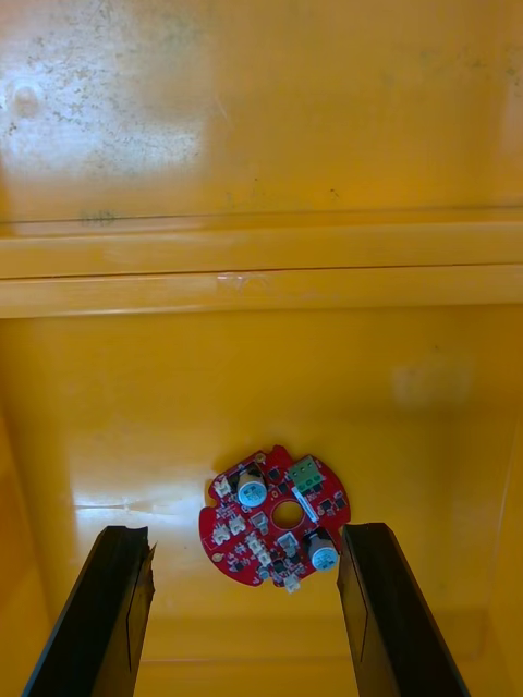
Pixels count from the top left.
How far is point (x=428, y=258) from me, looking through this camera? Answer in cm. 15.6 cm from the camera.
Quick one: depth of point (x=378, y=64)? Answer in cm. Its depth is about 19.5 cm.
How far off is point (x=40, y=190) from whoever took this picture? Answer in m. I'd estimate 0.214 m.
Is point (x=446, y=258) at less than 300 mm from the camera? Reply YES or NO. YES
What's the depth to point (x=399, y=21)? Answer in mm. Maybe 190 mm.
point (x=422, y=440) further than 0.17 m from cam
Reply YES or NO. YES
